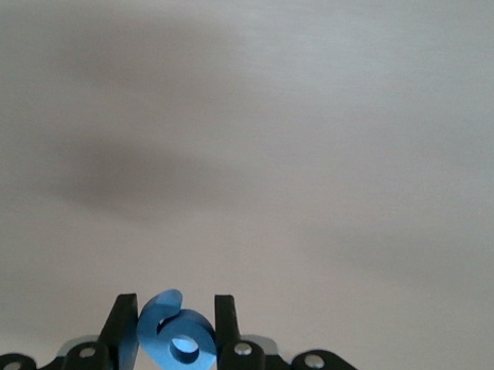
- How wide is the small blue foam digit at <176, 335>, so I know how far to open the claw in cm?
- Around 3.2 cm across.
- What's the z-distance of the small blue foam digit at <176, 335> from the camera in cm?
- Estimated at 14.5 cm.
